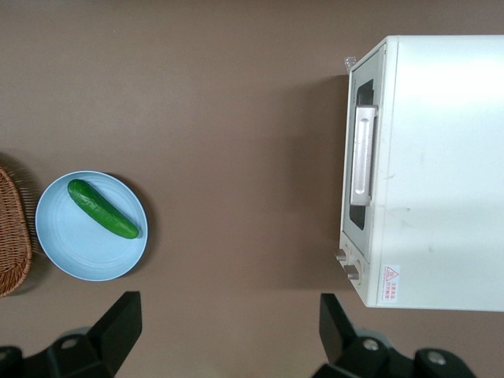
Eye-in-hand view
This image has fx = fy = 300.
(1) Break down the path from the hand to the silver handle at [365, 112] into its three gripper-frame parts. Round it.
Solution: right by 0.15 m, up by 0.12 m, forward by 0.26 m
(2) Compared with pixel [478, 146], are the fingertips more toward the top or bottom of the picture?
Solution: bottom
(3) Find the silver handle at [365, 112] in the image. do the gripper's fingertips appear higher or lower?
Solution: lower
